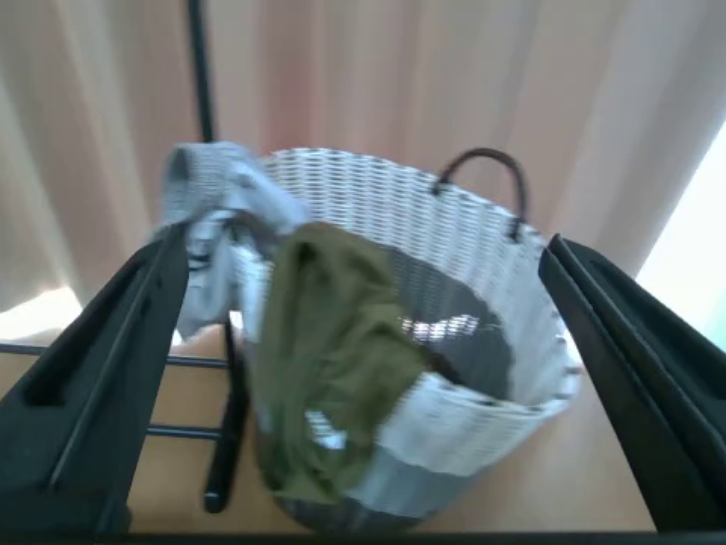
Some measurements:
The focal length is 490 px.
What is the depth value of the point at (531, 132) (mm)? Number only.

803

whether the point at (620, 241) is farther from the viewer than the point at (136, 94)
Reply YES or NO.

YES

For the point at (511, 68) and the point at (530, 339), how much farther from the camera is the first (mm)? Number only.

193

From this vantage point, how far off is the point at (235, 103) (mm)? Number only.

777

is the camera less than 2000 mm away from the point at (696, 238)
Reply YES or NO.

YES

Checking: how far is the point at (696, 238) from the point at (235, 103) (mm)? Number only.

786

